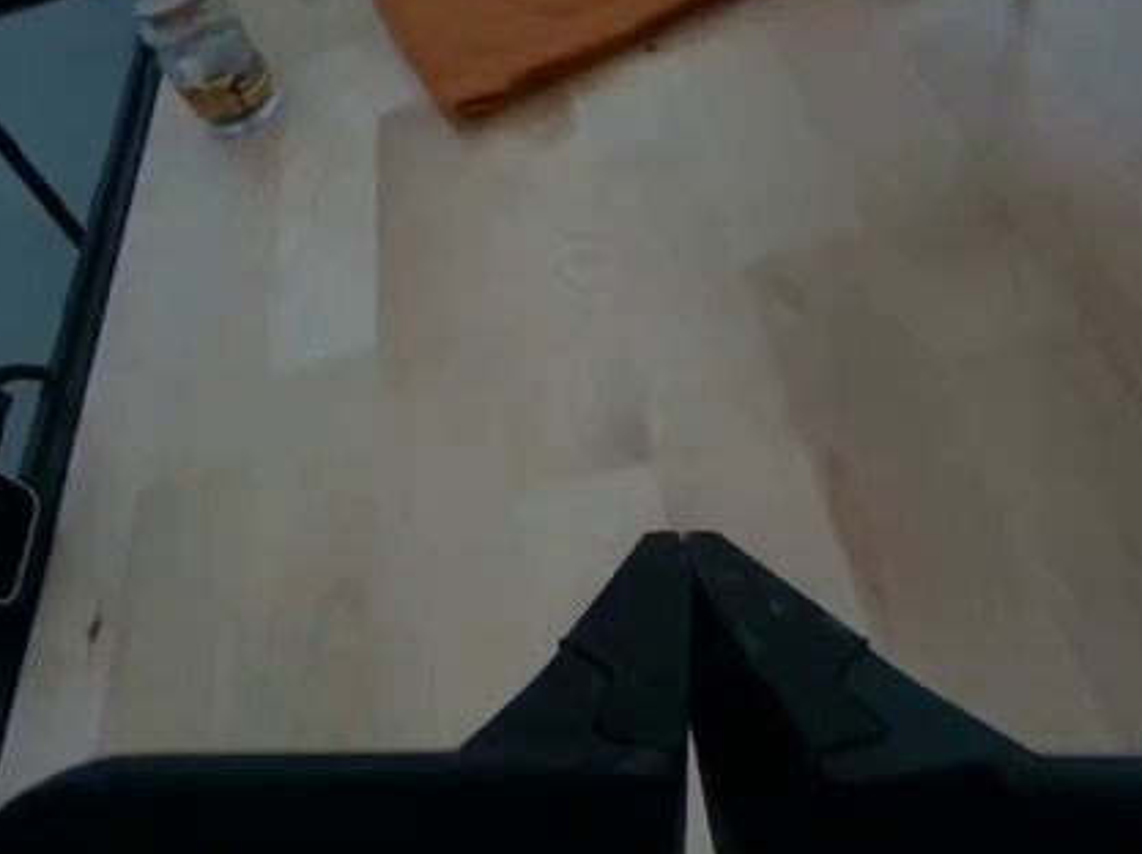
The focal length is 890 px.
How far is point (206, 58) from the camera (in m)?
0.385
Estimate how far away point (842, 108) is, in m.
0.331
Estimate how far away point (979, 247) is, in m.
0.281
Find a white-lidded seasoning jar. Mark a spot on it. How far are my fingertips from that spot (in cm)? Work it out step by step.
Where the fingertips would meet: pixel (686, 569), depth ≈ 10.9 cm
White-lidded seasoning jar: pixel (193, 28), depth ≈ 37.6 cm
Ahead = object depth − fingertip depth = 37.6 − 10.9 = 26.7 cm
Right of the fingertips ≈ -18.4 cm
Down from the fingertips ≈ -18.5 cm
Distance = √(ahead² + right² + down²) = √(26.7² + (-18.4)² + (-18.5)²) = 37.3 cm
